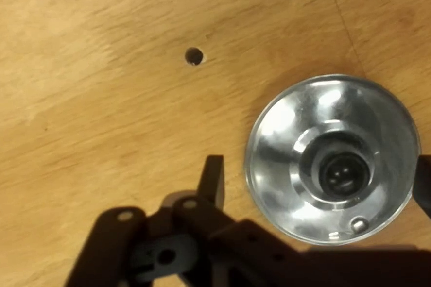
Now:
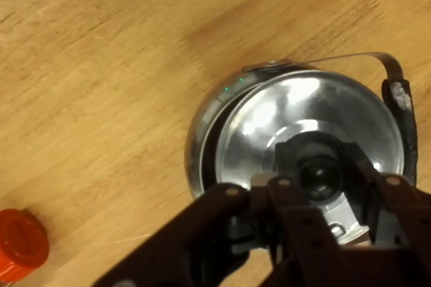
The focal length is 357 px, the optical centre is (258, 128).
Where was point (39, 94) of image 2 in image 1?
out of view
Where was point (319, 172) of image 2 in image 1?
moved
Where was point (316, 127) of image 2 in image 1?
moved
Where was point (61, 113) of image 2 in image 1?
out of view
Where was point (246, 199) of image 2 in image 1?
on the gripper
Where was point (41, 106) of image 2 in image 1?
out of view
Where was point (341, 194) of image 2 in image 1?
moved
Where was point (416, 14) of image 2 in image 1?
out of view
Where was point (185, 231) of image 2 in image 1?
on the gripper
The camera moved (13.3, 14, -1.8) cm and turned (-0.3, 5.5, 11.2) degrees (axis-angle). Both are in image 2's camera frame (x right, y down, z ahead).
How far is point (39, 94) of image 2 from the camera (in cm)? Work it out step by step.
Match in image 1: out of view, so can't triangulate
Depth by eye ≈ 22.9 cm
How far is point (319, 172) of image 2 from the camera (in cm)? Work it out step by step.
Match in image 1: it moved, so can't triangulate
Depth by eye ≈ 15.7 cm
